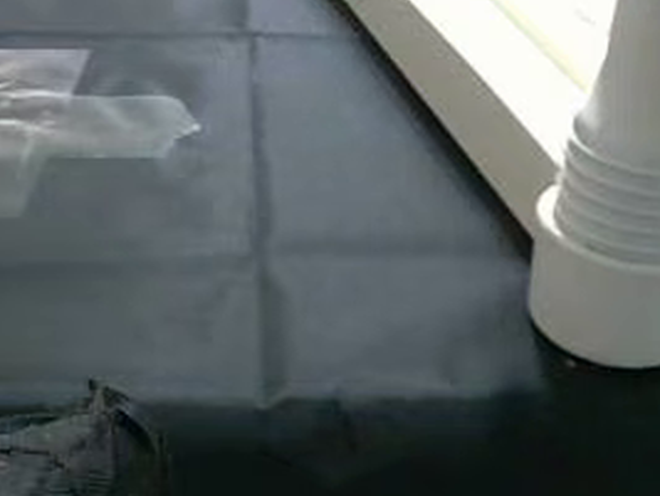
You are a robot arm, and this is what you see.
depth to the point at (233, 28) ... 496 millimetres
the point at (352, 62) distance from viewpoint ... 464 millimetres
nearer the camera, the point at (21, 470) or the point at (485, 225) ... The point at (21, 470)
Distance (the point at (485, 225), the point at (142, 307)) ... 119 millimetres
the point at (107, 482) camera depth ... 87 millimetres
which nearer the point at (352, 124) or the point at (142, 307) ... The point at (142, 307)
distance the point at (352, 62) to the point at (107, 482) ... 392 millimetres
